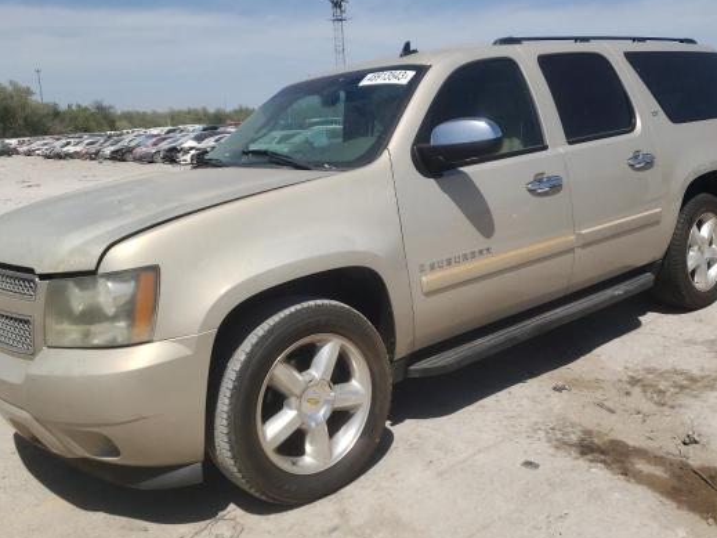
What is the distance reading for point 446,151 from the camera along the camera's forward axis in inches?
115

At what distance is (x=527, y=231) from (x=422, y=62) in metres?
0.98

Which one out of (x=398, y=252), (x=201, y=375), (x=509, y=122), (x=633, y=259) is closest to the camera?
(x=201, y=375)

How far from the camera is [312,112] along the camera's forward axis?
3.58 meters

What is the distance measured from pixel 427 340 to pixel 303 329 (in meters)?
0.78

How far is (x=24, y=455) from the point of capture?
335cm

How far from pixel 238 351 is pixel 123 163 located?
38481mm

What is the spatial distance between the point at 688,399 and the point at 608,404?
0.41 meters

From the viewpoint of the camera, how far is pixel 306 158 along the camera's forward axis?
10.5 ft

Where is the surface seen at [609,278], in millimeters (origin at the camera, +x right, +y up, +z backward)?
(1531, -58, -4099)

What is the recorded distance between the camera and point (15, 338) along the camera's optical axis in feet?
8.41

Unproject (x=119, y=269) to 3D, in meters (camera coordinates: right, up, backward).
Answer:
(-0.80, 0.00, -2.30)

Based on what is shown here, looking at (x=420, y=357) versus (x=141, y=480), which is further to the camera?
(x=420, y=357)

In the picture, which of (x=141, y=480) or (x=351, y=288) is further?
(x=351, y=288)

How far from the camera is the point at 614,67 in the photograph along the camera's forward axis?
4.08 metres

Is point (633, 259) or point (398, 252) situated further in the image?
point (633, 259)

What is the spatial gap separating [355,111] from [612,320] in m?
2.55

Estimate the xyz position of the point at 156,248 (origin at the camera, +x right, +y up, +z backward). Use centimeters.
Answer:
(-69, 7, -235)

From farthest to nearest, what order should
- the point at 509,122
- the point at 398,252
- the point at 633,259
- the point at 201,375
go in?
the point at 633,259 > the point at 509,122 > the point at 398,252 > the point at 201,375

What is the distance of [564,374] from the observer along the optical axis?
3.88 meters

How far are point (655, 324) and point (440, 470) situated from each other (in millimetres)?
2392

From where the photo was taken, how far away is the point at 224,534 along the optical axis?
2617 mm

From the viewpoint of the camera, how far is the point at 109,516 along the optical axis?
111 inches
